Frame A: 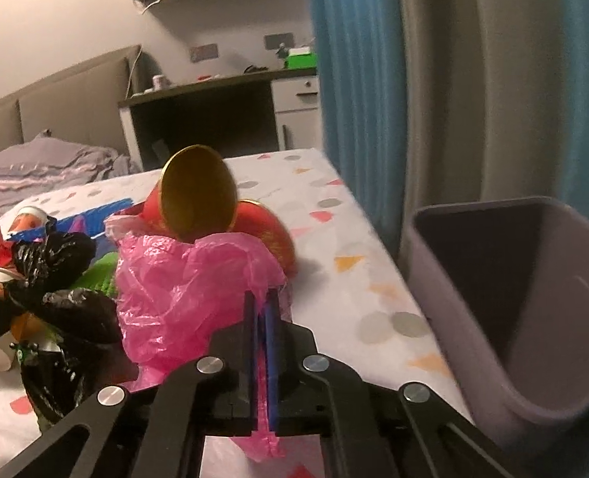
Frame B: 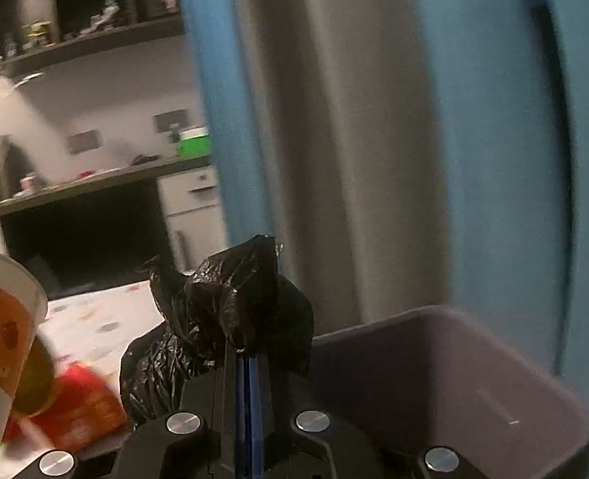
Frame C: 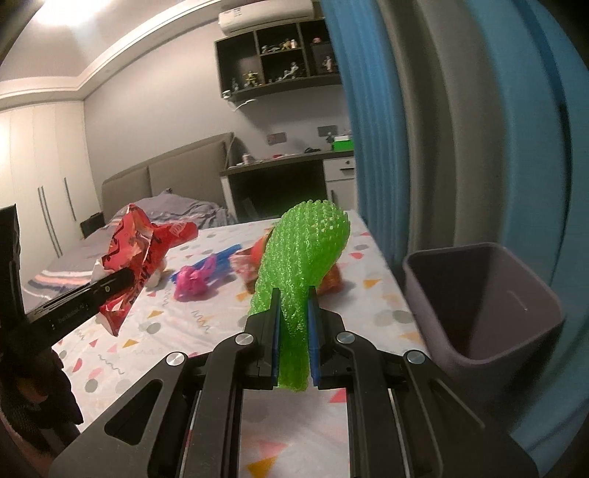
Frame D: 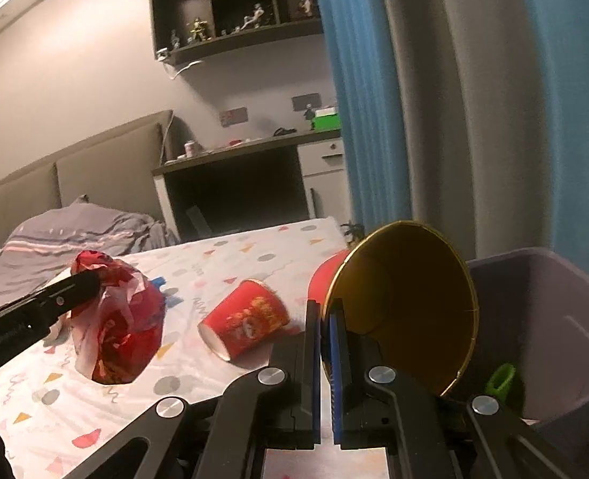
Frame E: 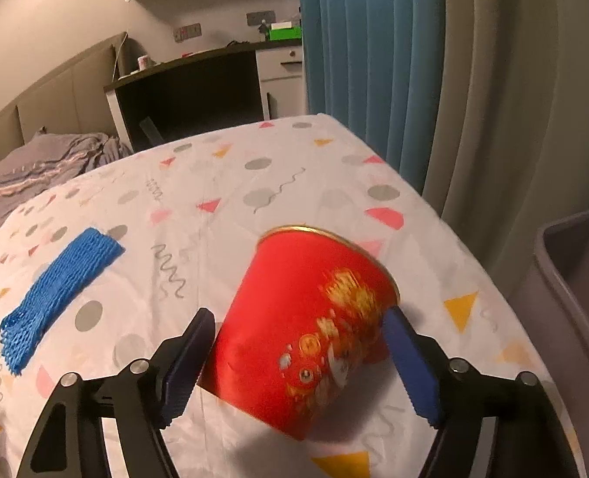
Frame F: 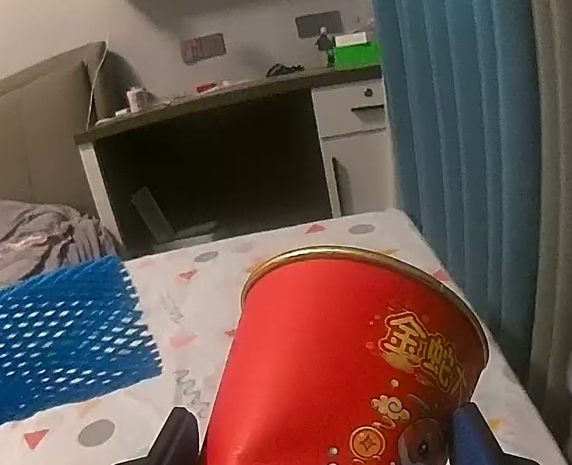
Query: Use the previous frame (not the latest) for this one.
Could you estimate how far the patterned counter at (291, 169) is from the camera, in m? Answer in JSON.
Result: {"answer_m": 0.29}
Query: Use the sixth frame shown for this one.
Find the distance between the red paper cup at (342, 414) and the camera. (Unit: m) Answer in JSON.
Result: {"answer_m": 0.09}
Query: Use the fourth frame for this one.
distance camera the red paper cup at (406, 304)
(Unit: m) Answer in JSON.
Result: {"answer_m": 0.15}
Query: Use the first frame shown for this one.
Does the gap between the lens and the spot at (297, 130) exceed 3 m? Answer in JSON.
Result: {"answer": false}
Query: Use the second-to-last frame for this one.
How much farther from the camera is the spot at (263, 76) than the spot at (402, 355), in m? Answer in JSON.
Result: {"answer_m": 0.94}
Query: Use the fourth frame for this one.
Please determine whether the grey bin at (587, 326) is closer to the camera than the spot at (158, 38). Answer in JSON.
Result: {"answer": true}
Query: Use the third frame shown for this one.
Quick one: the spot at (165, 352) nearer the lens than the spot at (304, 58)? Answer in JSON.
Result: {"answer": true}
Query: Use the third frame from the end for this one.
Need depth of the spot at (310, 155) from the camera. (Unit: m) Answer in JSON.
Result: {"answer_m": 1.45}
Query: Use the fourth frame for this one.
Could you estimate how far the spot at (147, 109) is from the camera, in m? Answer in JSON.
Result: {"answer_m": 1.87}
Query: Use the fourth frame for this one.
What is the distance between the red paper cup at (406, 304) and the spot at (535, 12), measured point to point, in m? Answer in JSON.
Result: {"answer_m": 0.36}
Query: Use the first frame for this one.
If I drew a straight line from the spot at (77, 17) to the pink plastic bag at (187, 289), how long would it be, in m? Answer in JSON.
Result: {"answer_m": 2.26}
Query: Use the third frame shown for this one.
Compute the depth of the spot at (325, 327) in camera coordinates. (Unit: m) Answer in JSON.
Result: {"answer_m": 0.08}
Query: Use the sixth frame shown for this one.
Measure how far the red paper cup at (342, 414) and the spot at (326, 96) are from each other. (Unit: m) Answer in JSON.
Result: {"answer_m": 1.31}
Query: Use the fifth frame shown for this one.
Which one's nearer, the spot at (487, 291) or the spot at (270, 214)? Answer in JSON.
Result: {"answer": "spot at (487, 291)"}
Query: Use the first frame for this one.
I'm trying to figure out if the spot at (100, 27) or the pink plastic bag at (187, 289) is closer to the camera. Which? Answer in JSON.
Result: {"answer": "pink plastic bag at (187, 289)"}
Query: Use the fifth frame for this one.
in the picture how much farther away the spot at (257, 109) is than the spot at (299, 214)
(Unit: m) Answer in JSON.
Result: {"answer_m": 0.93}
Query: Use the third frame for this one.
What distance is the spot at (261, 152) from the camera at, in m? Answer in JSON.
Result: {"answer_m": 1.93}
